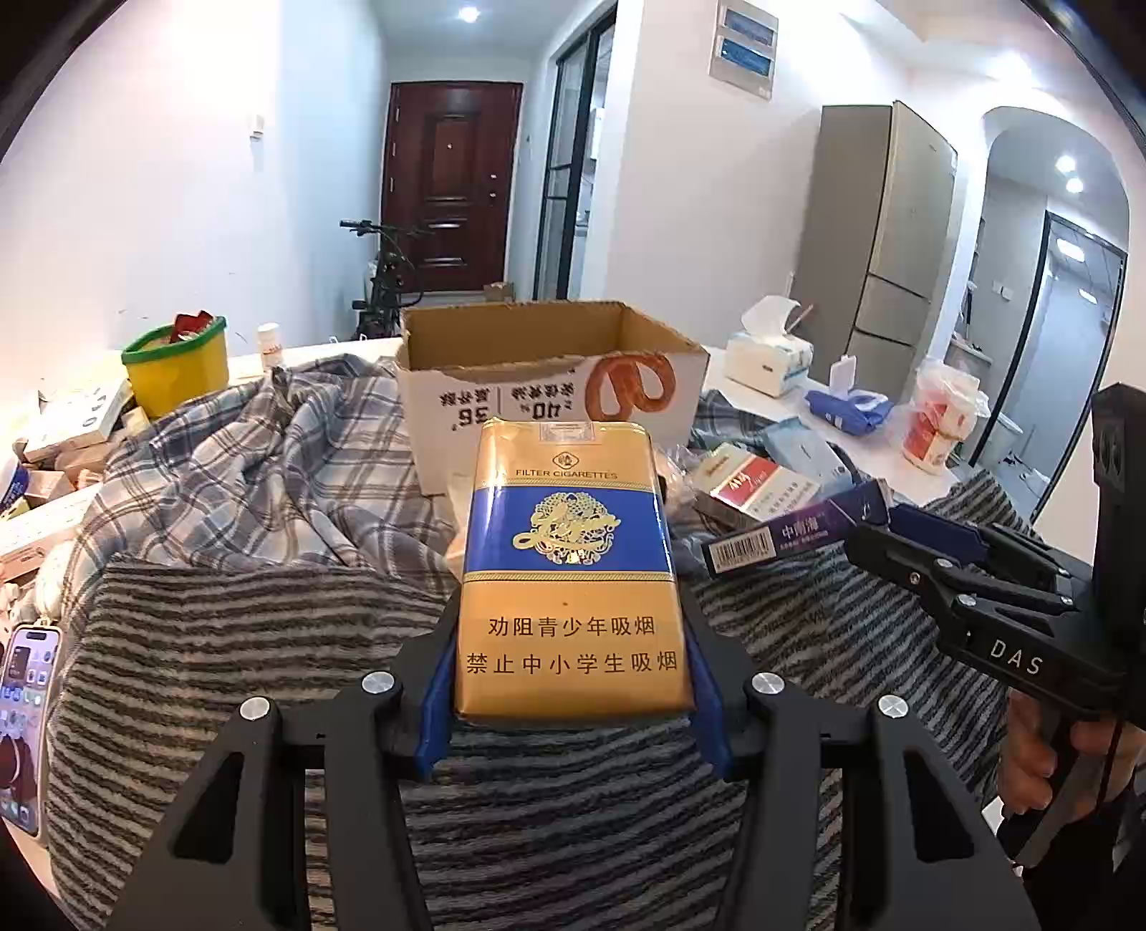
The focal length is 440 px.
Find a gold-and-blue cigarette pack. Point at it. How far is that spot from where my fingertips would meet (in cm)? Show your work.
Where the fingertips would meet: pixel (571, 598), depth ≈ 13.1 cm
Gold-and-blue cigarette pack: pixel (571, 628), depth ≈ 9.2 cm
Forward = object depth - fingertip depth = 9.2 - 13.1 = -3.9 cm
Right of the fingertips ≈ 0.0 cm
Down from the fingertips ≈ -0.3 cm
Distance = sqrt(forward^2 + right^2 + down^2) = sqrt((-3.9)^2 + 0.0^2 + (-0.3)^2) = 3.9 cm
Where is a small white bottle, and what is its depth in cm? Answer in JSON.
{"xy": [268, 334], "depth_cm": 43.9}
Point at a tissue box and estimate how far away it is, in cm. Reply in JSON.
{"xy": [773, 363], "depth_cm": 52.5}
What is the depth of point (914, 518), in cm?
17.3
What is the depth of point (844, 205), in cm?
133.7
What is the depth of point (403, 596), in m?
0.174
